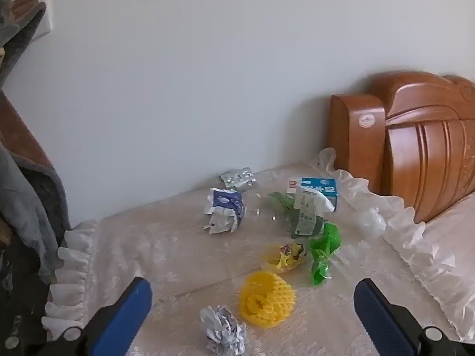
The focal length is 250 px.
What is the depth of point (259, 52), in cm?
48.1
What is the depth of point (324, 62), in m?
0.533
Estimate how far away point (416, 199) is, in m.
0.714
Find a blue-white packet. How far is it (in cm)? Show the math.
Position in the image: (226, 207)
Endpoints: (224, 189), (224, 231)
Apparent size = 231 − 189 = 42 px
Physical size ≈ 7.9 cm
Distance = focal length × physical size ÷ apparent size = 250 × 7.9 ÷ 42 = 47.0 cm
